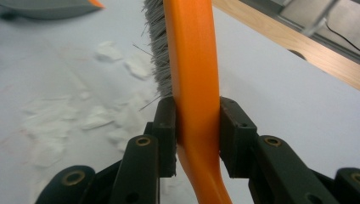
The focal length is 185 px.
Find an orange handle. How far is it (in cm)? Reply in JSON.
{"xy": [193, 80], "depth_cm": 8.7}
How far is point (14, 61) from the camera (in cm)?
27.8
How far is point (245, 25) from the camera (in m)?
0.39
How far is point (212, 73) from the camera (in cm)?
8.8
